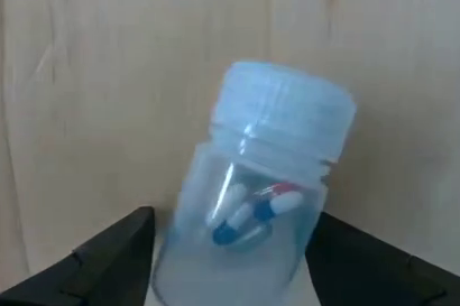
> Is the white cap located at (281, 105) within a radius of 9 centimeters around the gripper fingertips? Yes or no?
Yes.
